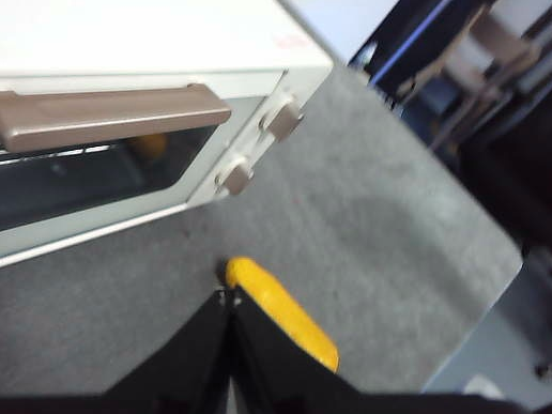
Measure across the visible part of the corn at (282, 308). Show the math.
Real span ≈ 13.2 cm
Opposite edges: (228, 260), (338, 357)
Span in the image = √((338 − 228)² + (357 − 260)²) = 147 px
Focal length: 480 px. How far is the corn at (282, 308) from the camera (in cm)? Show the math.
Distance = focal length × real span ÷ span in the image = 480 × 13.2 ÷ 147 = 43.1 cm
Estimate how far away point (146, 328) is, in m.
0.392
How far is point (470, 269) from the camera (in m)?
0.731
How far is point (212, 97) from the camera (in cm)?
28.4
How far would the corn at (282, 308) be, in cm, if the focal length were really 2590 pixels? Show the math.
Distance = focal length × real span ÷ span in the image = 2590 × 13.2 ÷ 147 = 232.6 cm
